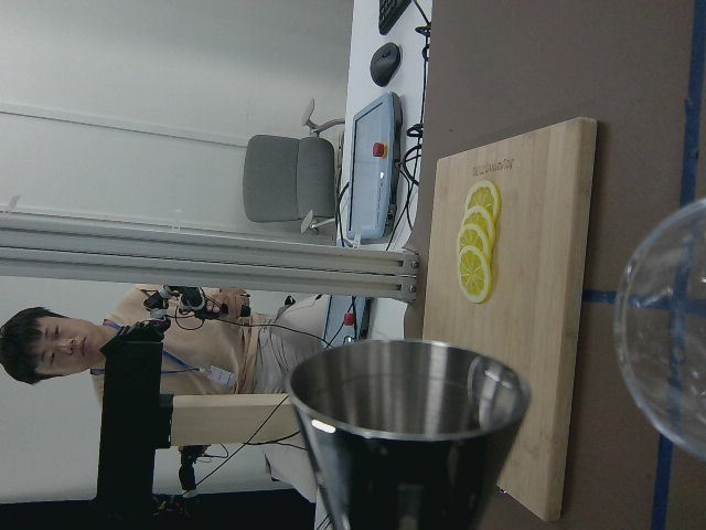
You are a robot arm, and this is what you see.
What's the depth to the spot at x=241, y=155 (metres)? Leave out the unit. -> 2.55
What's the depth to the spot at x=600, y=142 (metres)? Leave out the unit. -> 0.41
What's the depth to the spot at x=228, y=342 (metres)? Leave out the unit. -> 1.71
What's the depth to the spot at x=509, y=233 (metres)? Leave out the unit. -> 0.49
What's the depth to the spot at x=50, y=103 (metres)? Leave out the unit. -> 2.27
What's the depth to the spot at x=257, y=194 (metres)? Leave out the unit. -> 2.41
